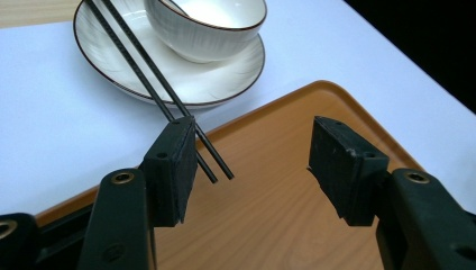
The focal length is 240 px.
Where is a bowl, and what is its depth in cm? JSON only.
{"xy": [208, 26], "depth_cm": 18.8}
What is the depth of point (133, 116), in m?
0.21
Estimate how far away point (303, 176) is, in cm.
22.8
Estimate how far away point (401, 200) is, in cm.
6.3
